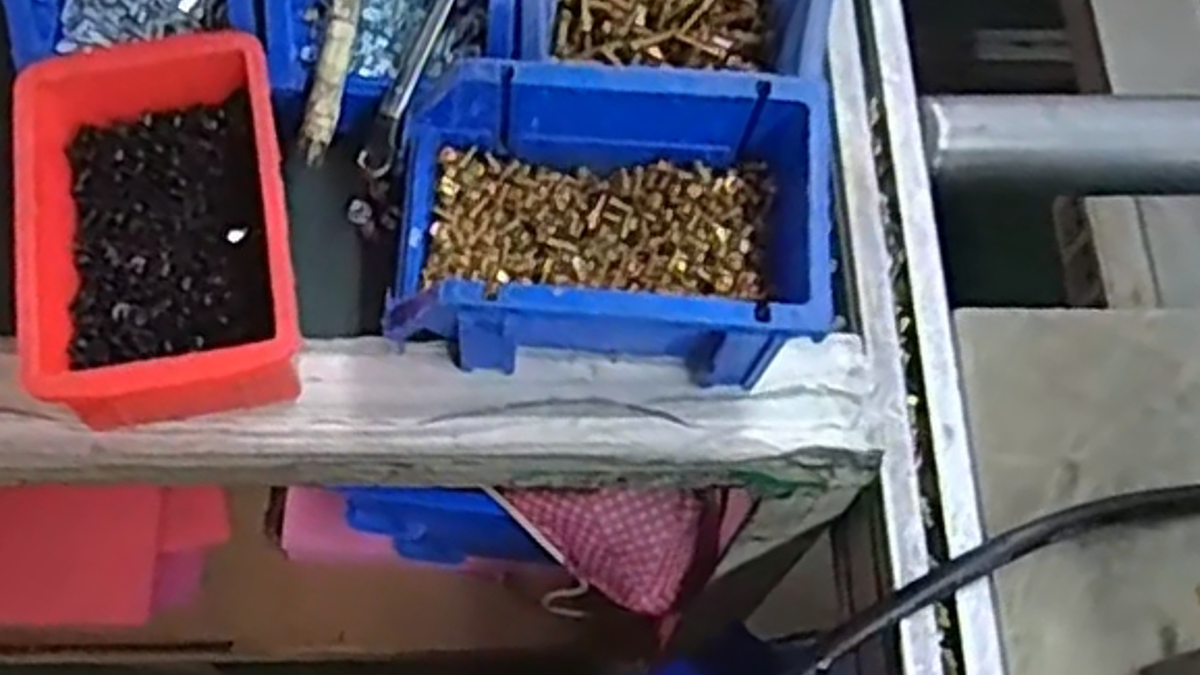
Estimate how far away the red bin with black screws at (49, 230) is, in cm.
47.3
